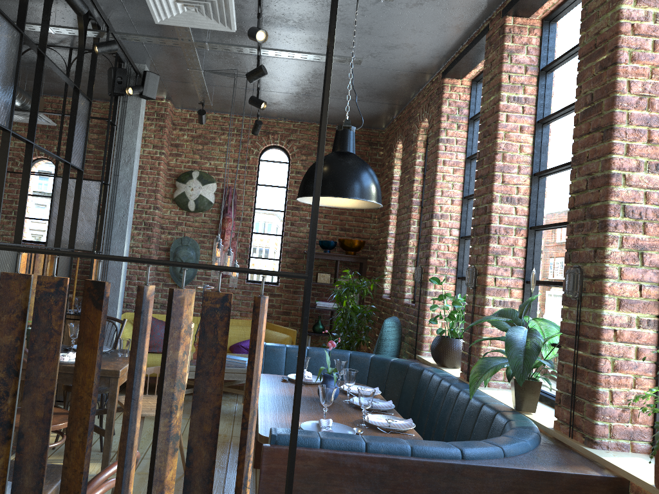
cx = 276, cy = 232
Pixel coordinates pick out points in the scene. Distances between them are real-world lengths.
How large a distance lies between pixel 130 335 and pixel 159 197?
171cm

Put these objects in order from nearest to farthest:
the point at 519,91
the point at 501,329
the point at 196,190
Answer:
the point at 501,329 → the point at 519,91 → the point at 196,190

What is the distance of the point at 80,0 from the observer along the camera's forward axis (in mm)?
3590

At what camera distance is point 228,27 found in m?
3.51

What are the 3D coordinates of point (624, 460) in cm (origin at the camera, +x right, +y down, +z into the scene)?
(136, 89, 221)

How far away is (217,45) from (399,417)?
3.15 meters

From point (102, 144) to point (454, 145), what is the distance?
434 centimetres

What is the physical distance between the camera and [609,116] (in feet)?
8.00

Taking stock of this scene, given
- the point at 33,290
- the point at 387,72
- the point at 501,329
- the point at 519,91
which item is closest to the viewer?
the point at 501,329

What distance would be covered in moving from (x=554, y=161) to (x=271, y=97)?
139 inches

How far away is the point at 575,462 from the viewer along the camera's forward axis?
7.28 feet

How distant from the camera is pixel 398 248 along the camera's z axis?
19.3 ft

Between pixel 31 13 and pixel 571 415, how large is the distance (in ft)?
15.5

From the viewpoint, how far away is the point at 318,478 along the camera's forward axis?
206 cm

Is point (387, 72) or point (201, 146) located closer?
point (387, 72)

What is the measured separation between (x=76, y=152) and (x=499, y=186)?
3.20 metres

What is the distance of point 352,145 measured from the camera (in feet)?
11.2

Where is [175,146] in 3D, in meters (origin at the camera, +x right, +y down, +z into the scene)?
(-1.26, -1.08, 7.12)

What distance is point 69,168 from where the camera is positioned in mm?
4402

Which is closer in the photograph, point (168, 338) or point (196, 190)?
point (168, 338)

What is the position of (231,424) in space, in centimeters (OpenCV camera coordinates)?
(-39, 172, 509)

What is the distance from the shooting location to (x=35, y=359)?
112 centimetres

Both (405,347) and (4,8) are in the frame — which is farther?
(405,347)
